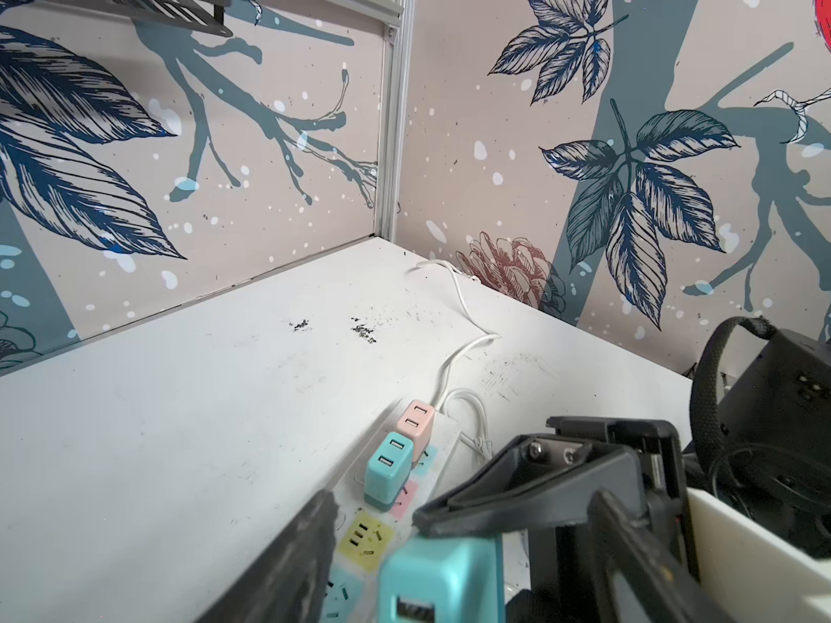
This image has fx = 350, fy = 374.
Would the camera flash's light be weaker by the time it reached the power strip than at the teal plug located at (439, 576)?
yes

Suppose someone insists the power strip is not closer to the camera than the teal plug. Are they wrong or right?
right

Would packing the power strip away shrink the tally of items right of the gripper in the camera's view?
no

